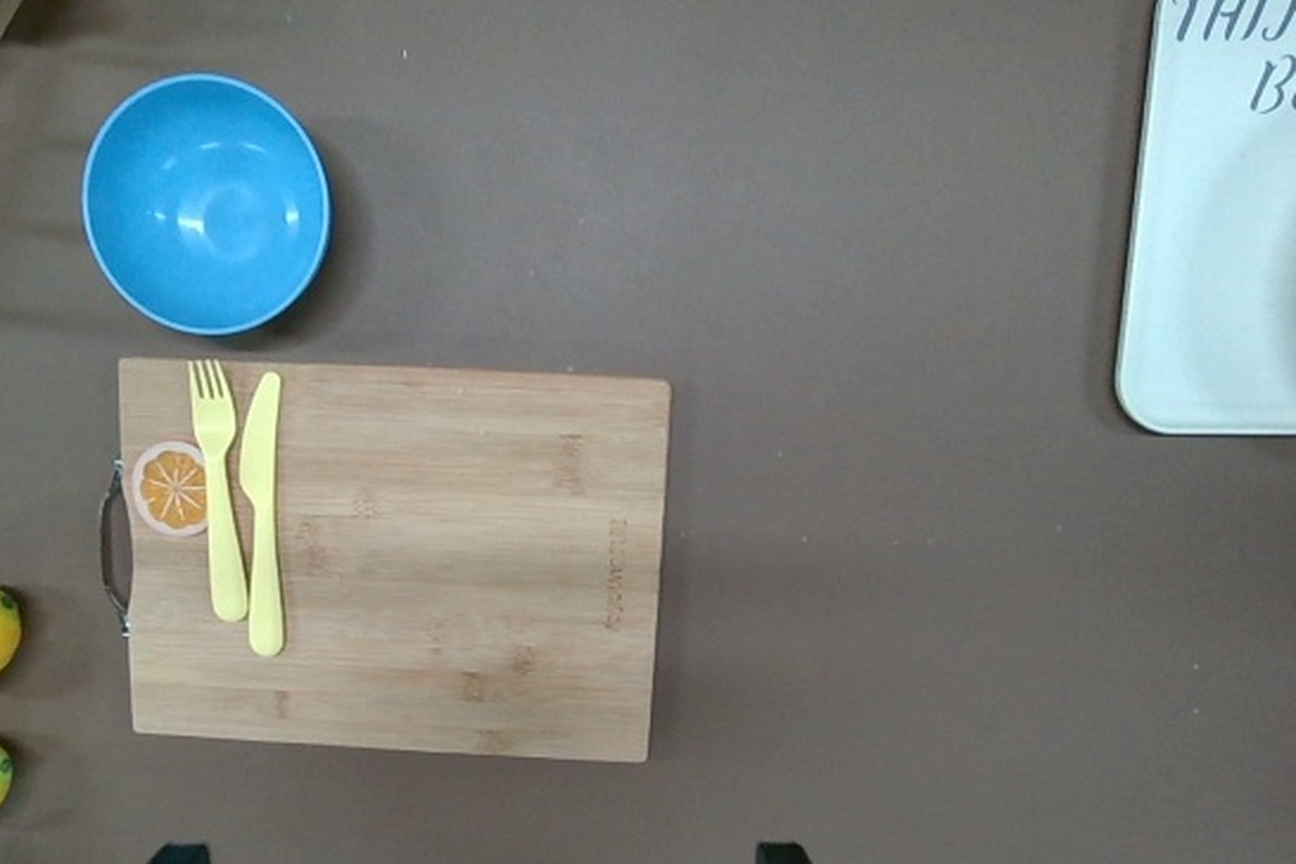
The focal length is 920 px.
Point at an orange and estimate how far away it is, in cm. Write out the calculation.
Location: (169, 471)
Opposite edges: (168, 442), (168, 535)
Size in pixels = 535 - 442 = 93 px
True size ≈ 5.6 cm
Depth = focal length × true size / size in pixels = 920 × 5.6 / 93 = 55.4 cm
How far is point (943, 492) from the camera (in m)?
0.548
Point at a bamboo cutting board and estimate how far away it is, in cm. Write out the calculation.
Location: (471, 516)
Opposite edges: (132, 543), (658, 571)
Size in pixels = √((658 - 132)² + (571 - 543)²) = 527 px
True size ≈ 31.8 cm
Depth = focal length × true size / size in pixels = 920 × 31.8 / 527 = 55.5 cm
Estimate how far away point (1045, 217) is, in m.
0.521
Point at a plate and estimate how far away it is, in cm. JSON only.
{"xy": [1209, 305], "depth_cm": 52.4}
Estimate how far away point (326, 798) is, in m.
0.588
